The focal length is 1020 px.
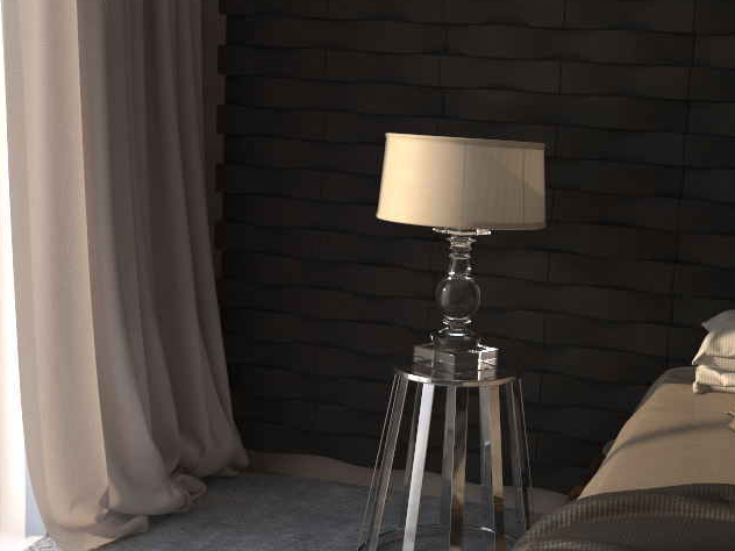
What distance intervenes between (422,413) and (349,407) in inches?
34.9

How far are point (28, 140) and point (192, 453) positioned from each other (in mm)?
1179

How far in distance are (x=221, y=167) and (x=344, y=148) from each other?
0.45 m

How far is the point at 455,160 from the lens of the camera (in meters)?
2.59

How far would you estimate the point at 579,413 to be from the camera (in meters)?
3.23

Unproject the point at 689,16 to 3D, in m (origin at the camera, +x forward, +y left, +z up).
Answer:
(2.95, -0.95, 0.78)

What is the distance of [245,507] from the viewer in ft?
11.3

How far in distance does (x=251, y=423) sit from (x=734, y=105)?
6.49 ft

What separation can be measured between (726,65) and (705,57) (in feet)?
0.24

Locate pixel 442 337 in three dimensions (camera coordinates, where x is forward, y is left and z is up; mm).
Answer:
(2813, -205, -170)

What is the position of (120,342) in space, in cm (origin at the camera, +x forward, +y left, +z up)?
(310, 69, -19)

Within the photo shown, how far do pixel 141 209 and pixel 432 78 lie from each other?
3.21ft

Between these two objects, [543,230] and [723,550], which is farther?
[543,230]

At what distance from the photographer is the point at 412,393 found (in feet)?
11.5

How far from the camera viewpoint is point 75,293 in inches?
118

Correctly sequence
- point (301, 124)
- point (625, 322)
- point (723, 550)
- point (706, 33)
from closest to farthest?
point (723, 550) → point (706, 33) → point (625, 322) → point (301, 124)

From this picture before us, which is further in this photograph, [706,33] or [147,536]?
[147,536]

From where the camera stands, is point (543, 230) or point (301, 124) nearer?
point (543, 230)

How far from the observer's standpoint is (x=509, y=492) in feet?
11.3

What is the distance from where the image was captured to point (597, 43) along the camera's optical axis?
3.09 meters

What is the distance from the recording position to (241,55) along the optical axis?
3596mm

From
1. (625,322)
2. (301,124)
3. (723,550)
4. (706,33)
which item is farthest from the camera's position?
(301,124)

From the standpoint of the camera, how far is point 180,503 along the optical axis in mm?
3324
